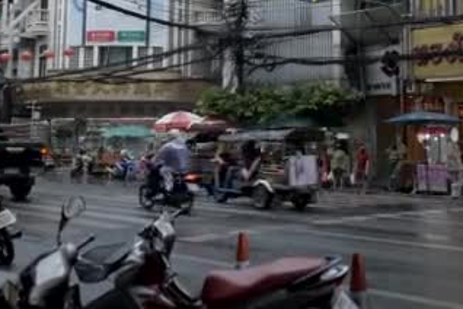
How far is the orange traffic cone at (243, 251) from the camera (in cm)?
716.0
